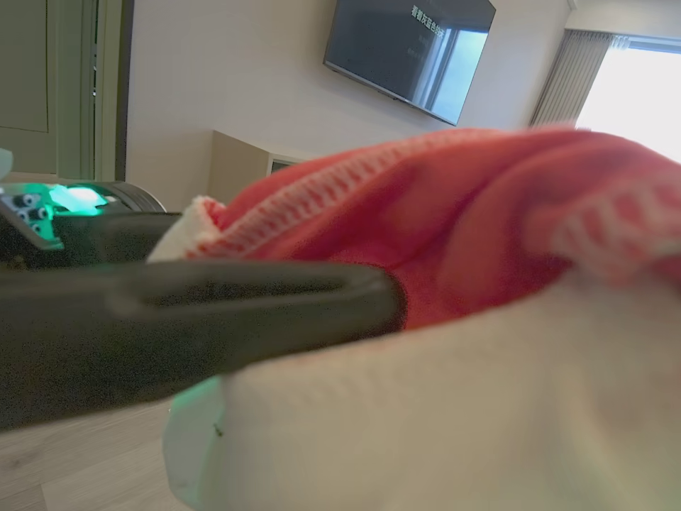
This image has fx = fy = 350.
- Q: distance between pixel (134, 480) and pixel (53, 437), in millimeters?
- 174 mm
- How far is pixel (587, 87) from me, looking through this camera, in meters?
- 2.819 m
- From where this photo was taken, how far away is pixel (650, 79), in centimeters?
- 270.6 cm
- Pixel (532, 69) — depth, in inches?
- 113.9 in
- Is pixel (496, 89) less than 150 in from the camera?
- Yes
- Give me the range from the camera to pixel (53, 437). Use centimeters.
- 63.5 cm
